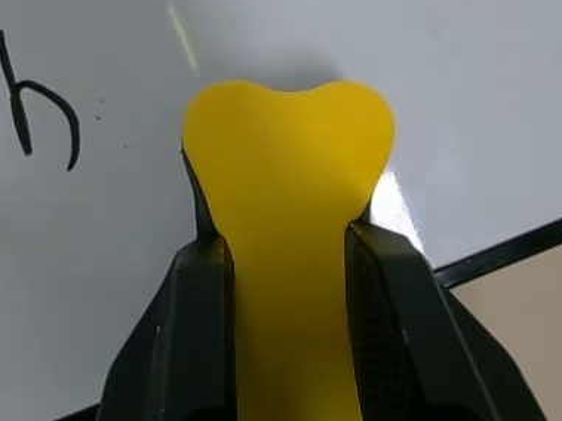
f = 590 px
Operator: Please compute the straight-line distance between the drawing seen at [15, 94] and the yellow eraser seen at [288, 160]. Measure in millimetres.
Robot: roughly 56 mm
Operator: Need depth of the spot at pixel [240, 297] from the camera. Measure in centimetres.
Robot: roughly 9.2 cm
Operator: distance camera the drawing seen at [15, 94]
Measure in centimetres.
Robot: roughly 10.8 cm
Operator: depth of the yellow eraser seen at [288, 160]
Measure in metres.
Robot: roughly 0.093 m
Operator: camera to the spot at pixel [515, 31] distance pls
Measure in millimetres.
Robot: roughly 110 mm
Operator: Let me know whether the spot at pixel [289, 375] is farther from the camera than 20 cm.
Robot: no
